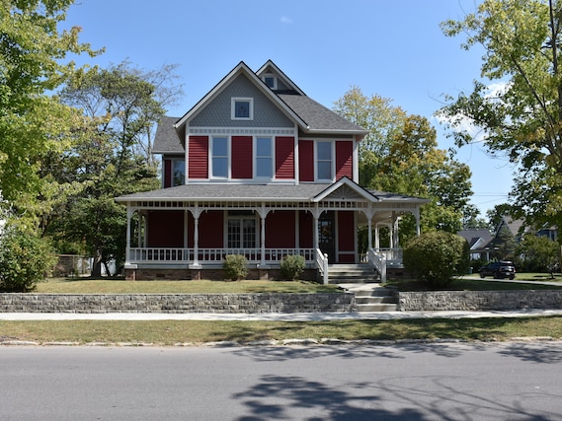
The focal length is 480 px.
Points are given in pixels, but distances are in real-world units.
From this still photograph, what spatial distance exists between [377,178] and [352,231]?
493 inches

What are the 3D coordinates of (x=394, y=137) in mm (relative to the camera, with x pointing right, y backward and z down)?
(9728, -41591, -6261)

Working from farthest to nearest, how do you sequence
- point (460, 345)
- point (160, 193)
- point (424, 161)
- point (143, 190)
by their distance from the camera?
point (424, 161) > point (143, 190) > point (160, 193) > point (460, 345)

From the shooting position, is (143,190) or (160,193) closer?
(160,193)

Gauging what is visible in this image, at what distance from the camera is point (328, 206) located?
2196 centimetres

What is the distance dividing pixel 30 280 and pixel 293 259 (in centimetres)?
1018

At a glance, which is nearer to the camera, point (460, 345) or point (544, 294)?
point (460, 345)

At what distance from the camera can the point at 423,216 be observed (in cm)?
3297

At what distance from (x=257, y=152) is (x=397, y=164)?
65.3ft

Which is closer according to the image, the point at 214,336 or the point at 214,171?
the point at 214,336

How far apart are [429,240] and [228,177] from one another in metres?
10.3

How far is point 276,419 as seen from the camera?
5500mm

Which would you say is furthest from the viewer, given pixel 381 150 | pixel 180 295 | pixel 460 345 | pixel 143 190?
pixel 381 150

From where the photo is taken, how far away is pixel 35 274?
16.1 m

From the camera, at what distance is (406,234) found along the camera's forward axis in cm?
3211

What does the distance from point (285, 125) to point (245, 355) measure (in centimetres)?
1616

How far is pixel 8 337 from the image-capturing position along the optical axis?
10.9 meters

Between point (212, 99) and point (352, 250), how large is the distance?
1014 centimetres

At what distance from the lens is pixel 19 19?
1154 cm

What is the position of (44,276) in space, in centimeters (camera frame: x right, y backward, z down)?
(-878, -1794, 246)

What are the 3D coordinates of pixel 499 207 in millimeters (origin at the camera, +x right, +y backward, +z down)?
(11361, -25324, -155)

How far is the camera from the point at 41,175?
2963cm

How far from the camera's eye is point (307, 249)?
2228 centimetres
